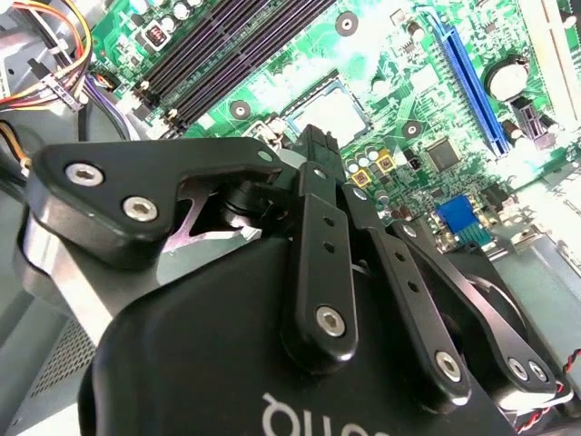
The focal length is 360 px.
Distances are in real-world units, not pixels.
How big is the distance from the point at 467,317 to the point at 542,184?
19.4 centimetres

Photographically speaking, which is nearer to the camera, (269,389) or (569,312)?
(269,389)

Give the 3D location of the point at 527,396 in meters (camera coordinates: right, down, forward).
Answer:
(0.060, 0.045, 0.089)

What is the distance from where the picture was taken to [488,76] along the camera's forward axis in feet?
0.66

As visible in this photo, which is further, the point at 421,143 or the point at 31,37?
the point at 421,143

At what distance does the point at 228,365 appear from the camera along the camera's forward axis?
0.06 meters

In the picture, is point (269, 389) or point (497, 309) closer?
point (269, 389)

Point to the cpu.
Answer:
(329, 111)

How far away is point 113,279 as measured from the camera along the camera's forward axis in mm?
75

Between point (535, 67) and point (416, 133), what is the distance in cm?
7.2

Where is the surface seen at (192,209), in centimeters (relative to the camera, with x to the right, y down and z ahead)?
(-2.8, -0.2, 10.7)

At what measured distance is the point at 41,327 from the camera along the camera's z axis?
21.4cm

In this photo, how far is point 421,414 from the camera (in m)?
0.07

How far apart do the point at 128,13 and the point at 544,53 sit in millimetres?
218

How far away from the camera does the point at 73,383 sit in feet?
0.50

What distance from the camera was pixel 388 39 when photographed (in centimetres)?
19.2

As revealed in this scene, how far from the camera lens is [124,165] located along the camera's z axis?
3.34 inches

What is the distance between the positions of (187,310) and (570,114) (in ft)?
0.79
